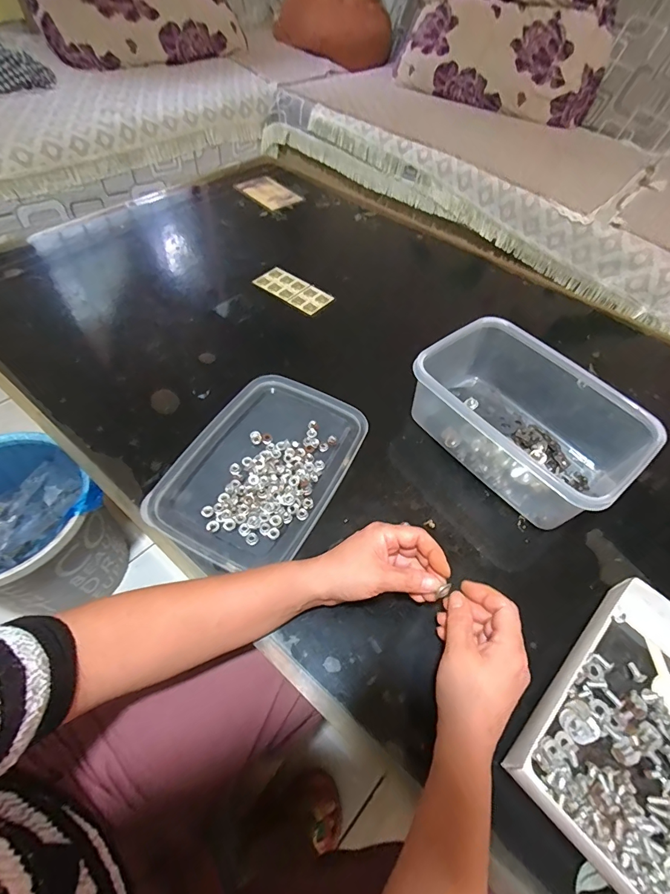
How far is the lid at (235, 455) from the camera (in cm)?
46.4
